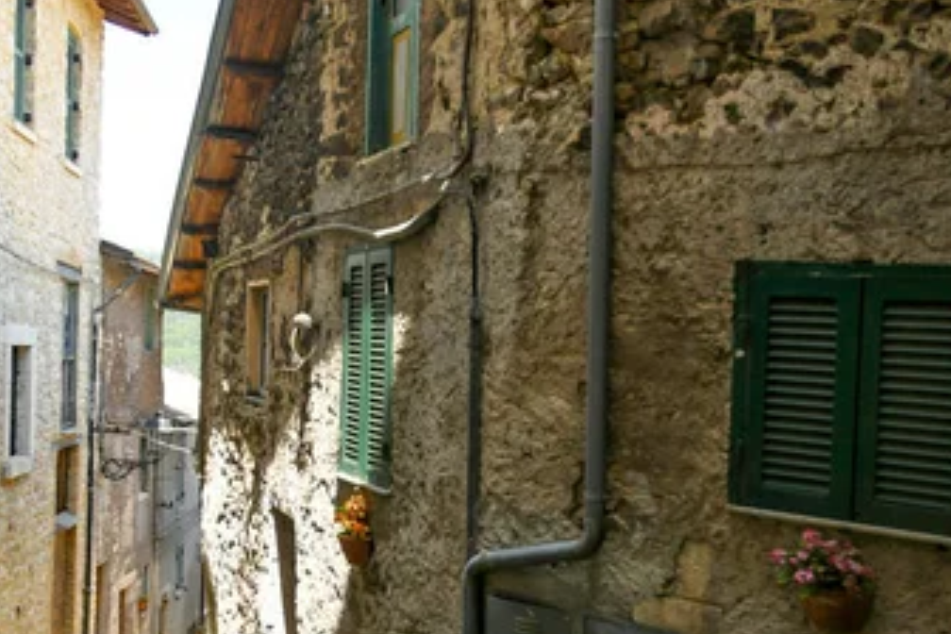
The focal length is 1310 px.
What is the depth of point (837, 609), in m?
4.34
